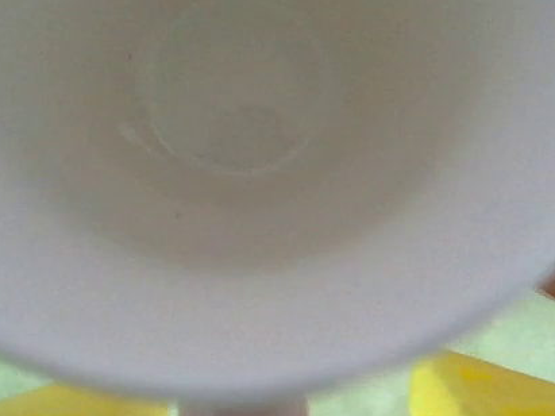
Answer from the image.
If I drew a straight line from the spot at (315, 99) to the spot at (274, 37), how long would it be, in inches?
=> Looks like 0.7 in.
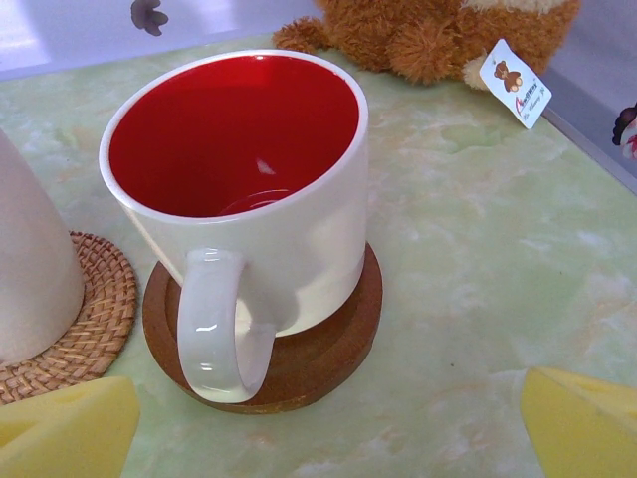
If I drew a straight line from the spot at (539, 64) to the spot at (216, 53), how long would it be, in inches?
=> Looks like 10.3 in.
